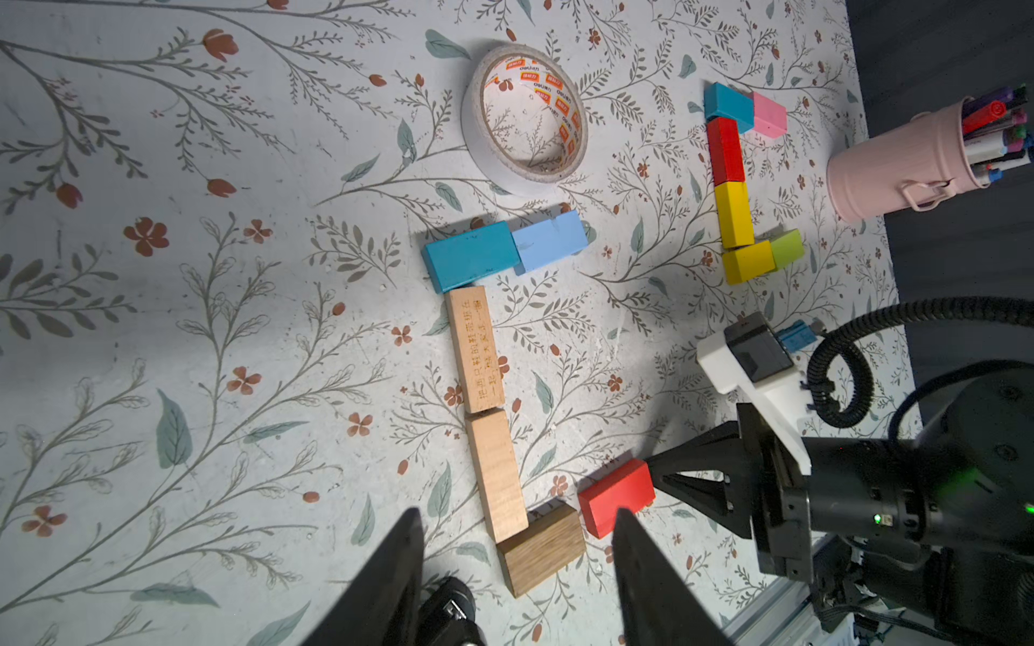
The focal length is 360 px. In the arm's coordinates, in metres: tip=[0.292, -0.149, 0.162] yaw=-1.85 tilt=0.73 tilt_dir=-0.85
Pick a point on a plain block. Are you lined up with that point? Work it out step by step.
Plain block: at (475, 254)
Spot straight below the gripper: (413, 439)
Offset right in the image ~ 0.032 m
Offset up in the image ~ 0.110 m
Image right, in the arm's axes = (cos(yaw), sin(yaw)) = (cos(-1.85), sin(-1.85)) = (-0.276, -0.961)
Image up, in the arm's axes = (-sin(yaw), cos(yaw)) = (0.961, -0.276)
Move = offset right * image right + offset up * image up = 0.032 * (-0.276, -0.961) + 0.110 * (0.961, -0.276) = (0.097, -0.061) m
Goal = tip + move = (0.292, -0.149) + (0.097, -0.061) = (0.389, -0.210) m
Distance to move = sqrt(0.097**2 + (-0.061)**2) = 0.115 m
Lined up (within 0.02 m)? 0.115 >= 0.02, so no
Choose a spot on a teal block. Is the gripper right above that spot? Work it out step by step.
Teal block: at (727, 104)
Spot straight below the gripper: (413, 439)
Offset right in the image ~ 0.292 m
Offset up in the image ~ 0.289 m
Image right, in the arm's axes = (cos(yaw), sin(yaw)) = (cos(-1.85), sin(-1.85)) = (-0.276, -0.961)
Image up, in the arm's axes = (-sin(yaw), cos(yaw)) = (0.961, -0.276)
Move = offset right * image right + offset up * image up = 0.292 * (-0.276, -0.961) + 0.289 * (0.961, -0.276) = (0.197, -0.360) m
Goal = tip + move = (0.292, -0.149) + (0.197, -0.360) = (0.489, -0.509) m
Distance to move = sqrt(0.197**2 + (-0.360)**2) = 0.410 m
Lined up (within 0.02 m)? 0.410 >= 0.02, so no
